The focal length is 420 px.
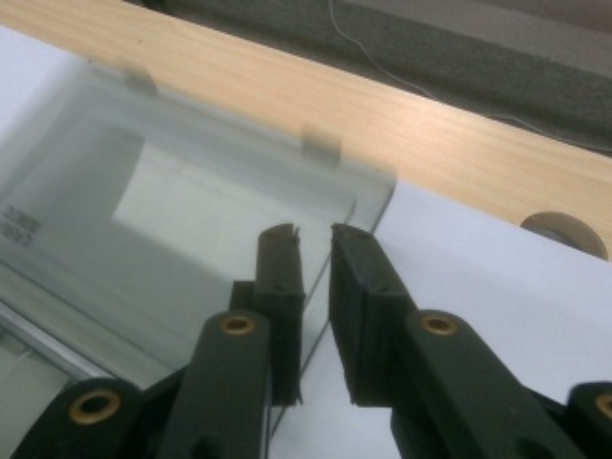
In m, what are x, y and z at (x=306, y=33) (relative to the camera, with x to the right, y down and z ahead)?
(0.001, -0.655, 1.387)

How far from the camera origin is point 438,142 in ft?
0.978

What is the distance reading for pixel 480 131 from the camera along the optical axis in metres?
0.304

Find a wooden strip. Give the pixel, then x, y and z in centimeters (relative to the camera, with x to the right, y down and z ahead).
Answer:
[461,163], at (10.5, -4.5, 28.9)

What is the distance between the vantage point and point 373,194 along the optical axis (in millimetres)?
251

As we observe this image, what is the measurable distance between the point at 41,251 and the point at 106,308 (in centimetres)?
4.9

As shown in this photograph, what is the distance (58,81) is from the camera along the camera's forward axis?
29.8cm

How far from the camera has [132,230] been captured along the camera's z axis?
0.689 ft

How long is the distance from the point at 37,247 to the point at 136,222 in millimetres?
49

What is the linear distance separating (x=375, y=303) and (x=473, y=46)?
150.4 centimetres

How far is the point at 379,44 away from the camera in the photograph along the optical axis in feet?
4.464

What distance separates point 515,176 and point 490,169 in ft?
0.052

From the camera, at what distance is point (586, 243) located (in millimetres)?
258

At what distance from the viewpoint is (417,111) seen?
1.027 ft

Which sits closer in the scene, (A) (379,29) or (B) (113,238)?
(B) (113,238)

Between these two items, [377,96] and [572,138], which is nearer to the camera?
[377,96]

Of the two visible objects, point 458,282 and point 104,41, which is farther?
point 104,41

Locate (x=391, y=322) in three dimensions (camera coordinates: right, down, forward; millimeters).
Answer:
(15, 16, 74)
